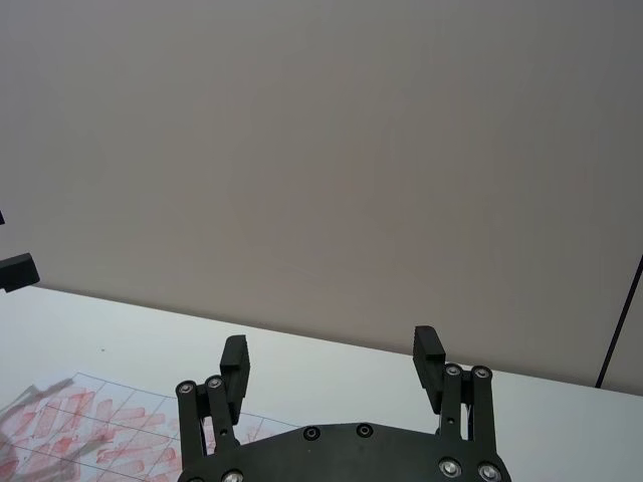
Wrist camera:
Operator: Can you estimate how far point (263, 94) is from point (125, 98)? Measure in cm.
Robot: about 15.6 cm
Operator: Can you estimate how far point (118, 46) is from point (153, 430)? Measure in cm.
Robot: about 36.5 cm
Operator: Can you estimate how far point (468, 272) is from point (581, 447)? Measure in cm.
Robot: about 17.5 cm
